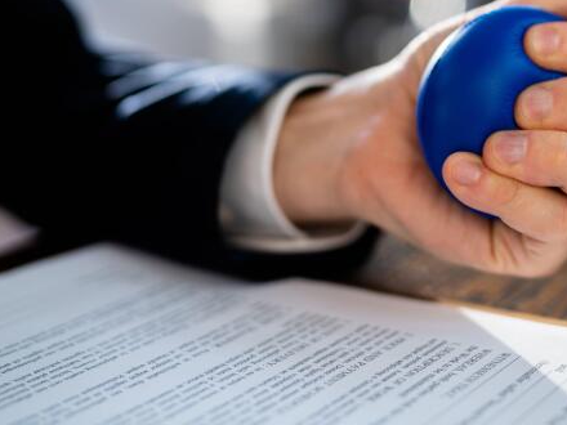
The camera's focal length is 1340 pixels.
So which is further, point (53, 95) or point (558, 85)? Answer in JSON. -> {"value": "point (53, 95)"}
Report the depth value at the blue stress ball located at (477, 84). (in centimetres) Roughly is fine. Answer in JSON. -> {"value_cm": 41}
Please report the distance between the lens and point (459, 229). (in centimetres) Roughly is fine. Answer in JSON. -> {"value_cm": 45}
